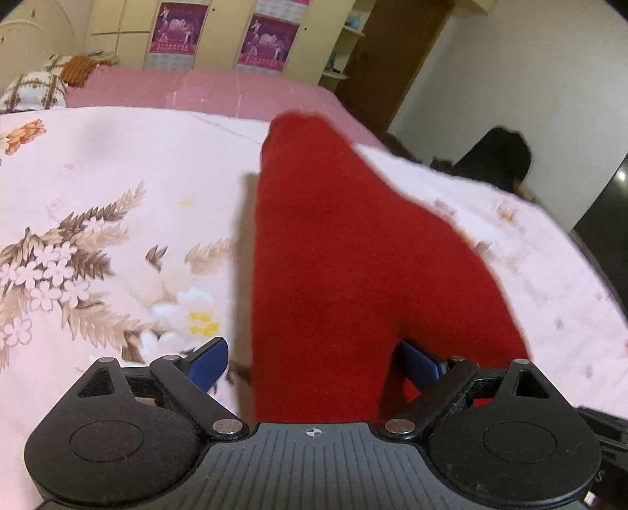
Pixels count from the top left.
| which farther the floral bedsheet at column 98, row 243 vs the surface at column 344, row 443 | floral bedsheet at column 98, row 243 |
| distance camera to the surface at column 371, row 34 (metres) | 2.14 |
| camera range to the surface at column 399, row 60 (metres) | 2.42 |
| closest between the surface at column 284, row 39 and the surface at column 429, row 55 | surface at column 284, row 39 |
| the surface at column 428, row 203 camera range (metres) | 0.40 |
